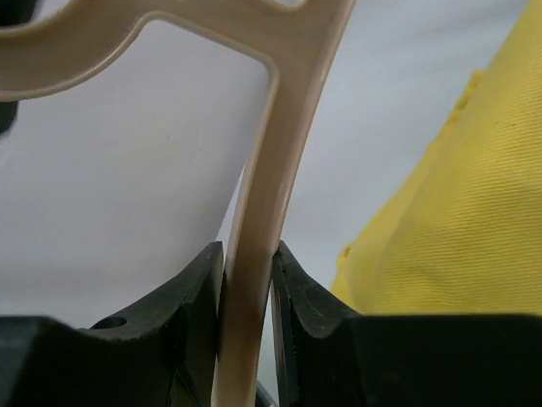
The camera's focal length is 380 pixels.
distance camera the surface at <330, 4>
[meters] It's about 0.120 meters away.
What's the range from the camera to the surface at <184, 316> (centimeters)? Looks like 8.1 centimeters.
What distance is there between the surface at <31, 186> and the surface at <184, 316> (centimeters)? Roughly 72.7 centimeters.
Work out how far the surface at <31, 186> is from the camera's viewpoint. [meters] 0.676 meters, roughly.
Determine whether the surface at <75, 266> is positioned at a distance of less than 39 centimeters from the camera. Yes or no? no
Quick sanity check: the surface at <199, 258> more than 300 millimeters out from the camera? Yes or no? no
